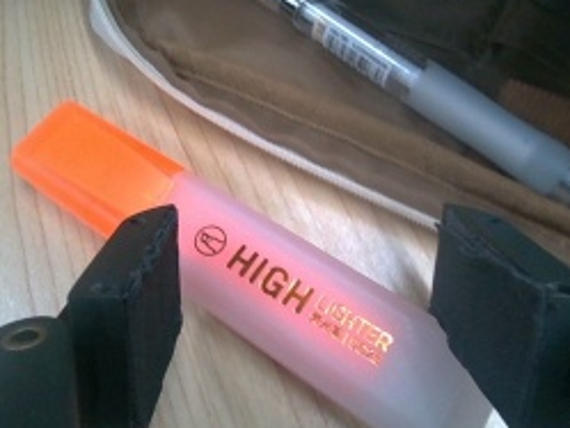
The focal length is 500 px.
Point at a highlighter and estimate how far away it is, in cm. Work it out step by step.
Pixel: (344, 333)
Opposite edges: (227, 324), (290, 234)
Apparent size = √((290 − 227)² + (324 − 234)²) = 110 px
Physical size ≈ 2.4 cm
Depth = focal length × physical size / apparent size = 500 × 2.4 / 110 = 10.9 cm
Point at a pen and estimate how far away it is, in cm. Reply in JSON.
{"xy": [520, 149], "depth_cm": 11.8}
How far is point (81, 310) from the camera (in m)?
0.063
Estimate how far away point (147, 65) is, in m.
0.141
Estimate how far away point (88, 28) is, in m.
0.158
